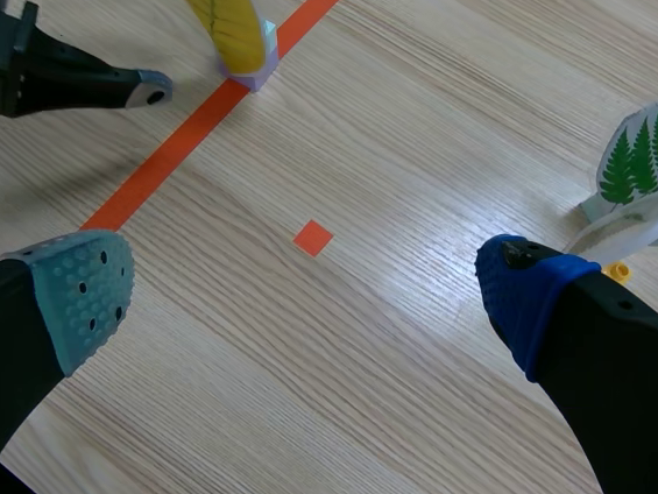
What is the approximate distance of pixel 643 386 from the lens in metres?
0.066

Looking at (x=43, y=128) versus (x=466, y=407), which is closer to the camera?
(x=466, y=407)

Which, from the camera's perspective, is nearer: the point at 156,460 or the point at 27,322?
the point at 27,322

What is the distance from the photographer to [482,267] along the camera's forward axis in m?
0.114

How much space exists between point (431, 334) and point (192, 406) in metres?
0.151

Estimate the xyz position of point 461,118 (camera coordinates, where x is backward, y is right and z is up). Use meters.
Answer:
(-0.340, 0.101, 0.098)

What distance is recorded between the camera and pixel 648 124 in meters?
0.251

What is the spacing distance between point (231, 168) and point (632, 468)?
29.0 centimetres

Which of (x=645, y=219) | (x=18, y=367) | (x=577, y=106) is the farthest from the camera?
(x=577, y=106)

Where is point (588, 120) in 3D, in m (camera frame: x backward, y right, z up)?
(-0.344, 0.203, 0.099)

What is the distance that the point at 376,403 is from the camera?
0.905 ft

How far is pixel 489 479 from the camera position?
0.265 meters

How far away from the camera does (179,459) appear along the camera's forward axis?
262mm

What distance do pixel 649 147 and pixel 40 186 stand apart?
386mm

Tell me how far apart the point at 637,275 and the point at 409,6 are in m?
0.274

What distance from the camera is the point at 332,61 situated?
351 mm

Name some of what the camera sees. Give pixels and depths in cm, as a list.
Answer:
- yellow laminated leaf card (226, 9): 26.2 cm
- white oval leaf card (637, 224): 21.4 cm
- small pale plastic block (271, 50): 31.4 cm

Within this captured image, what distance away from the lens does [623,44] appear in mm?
370
